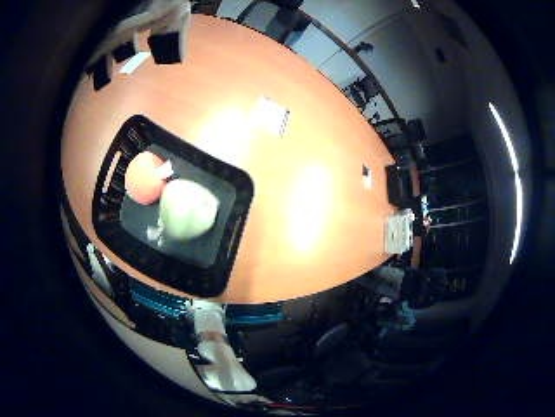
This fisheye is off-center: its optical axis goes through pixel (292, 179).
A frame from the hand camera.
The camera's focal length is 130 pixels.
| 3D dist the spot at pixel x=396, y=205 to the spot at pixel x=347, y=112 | 116.4 centimeters. |
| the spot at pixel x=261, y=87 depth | 50.5 centimeters. |
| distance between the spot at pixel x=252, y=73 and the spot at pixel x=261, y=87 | 9.6 centimeters. |
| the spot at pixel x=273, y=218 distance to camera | 43.4 centimeters. |
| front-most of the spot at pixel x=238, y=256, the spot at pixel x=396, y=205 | The spot at pixel x=238, y=256. |
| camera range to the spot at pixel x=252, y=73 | 49.1 centimeters. |
